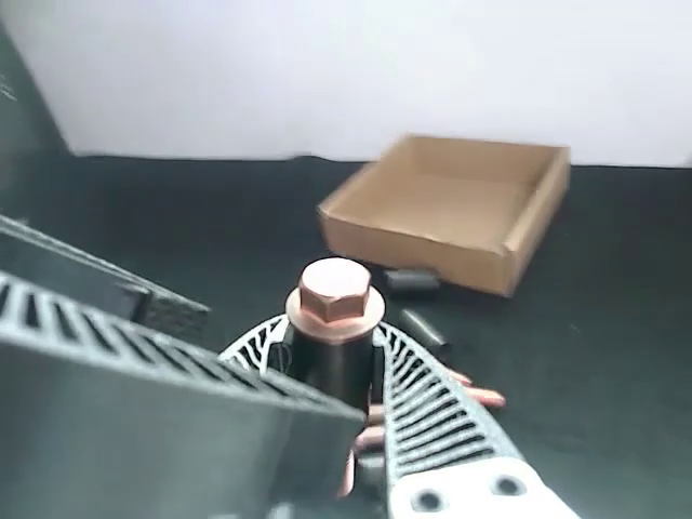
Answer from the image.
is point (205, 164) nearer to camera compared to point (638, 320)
No
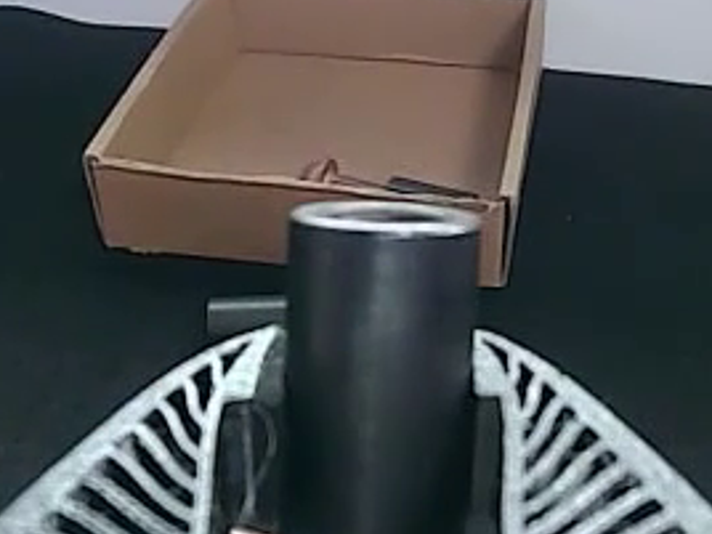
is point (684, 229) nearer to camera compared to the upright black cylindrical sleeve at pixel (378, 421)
No
